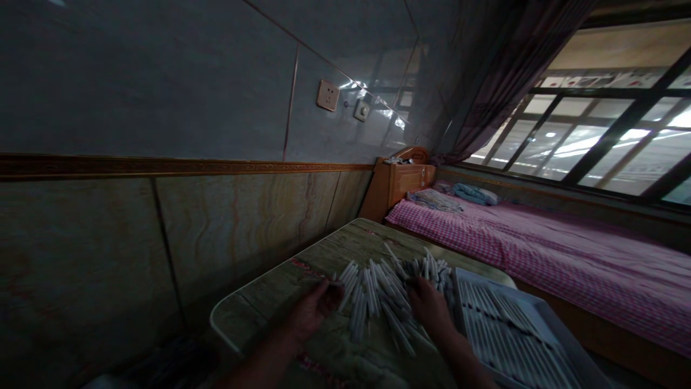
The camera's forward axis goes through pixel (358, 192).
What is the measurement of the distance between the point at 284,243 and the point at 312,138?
610mm

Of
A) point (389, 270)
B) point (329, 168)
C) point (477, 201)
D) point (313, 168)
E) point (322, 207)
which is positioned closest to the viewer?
point (389, 270)

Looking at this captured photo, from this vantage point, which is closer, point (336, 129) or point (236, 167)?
point (236, 167)

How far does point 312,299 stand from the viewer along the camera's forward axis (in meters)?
0.338

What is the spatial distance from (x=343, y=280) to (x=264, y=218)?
384 millimetres

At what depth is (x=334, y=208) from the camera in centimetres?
94.8

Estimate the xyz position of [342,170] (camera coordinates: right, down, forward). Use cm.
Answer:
(-8.0, -14.5, 83.7)

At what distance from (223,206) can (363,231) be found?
0.529 m

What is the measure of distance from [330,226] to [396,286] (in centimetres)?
60.8

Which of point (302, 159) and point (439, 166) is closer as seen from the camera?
point (302, 159)

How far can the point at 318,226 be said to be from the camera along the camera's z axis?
36.06 inches

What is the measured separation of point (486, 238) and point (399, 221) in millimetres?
442

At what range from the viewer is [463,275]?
56.7 centimetres

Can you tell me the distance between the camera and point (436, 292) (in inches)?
13.87

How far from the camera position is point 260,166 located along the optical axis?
1.646ft

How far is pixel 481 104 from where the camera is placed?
202.2 cm

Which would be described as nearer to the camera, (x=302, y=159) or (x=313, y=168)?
(x=302, y=159)

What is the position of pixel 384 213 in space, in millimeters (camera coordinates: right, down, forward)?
(171, 187, 1127)

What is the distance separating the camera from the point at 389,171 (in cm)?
104.0

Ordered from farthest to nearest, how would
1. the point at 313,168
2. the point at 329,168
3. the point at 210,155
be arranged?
the point at 329,168
the point at 313,168
the point at 210,155

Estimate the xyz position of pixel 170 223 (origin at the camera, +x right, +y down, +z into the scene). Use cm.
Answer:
(-45.1, 9.9, 40.6)

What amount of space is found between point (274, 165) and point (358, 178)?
1.809 feet

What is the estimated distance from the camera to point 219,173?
43.3cm
